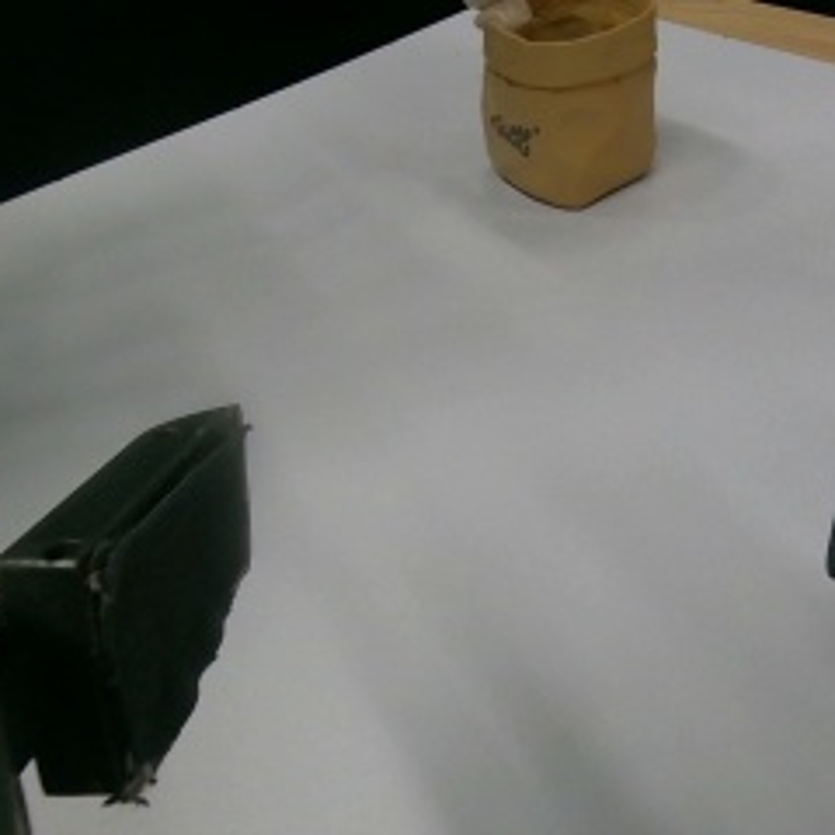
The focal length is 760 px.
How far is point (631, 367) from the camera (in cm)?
27.2
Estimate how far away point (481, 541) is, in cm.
23.2
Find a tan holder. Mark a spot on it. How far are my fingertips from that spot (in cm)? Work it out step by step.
Where the fingertips would meet: at (524, 461), depth ≈ 11.2 cm
Tan holder: at (565, 88), depth ≈ 31.0 cm
Forward = object depth - fingertip depth = 31.0 - 11.2 = 19.8 cm
Right of the fingertips ≈ 3.2 cm
Down from the fingertips ≈ -14.1 cm
Total distance = √(forward² + right² + down²) = √(19.8² + 3.2² + (-14.1)²) = 24.5 cm
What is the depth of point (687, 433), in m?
0.246
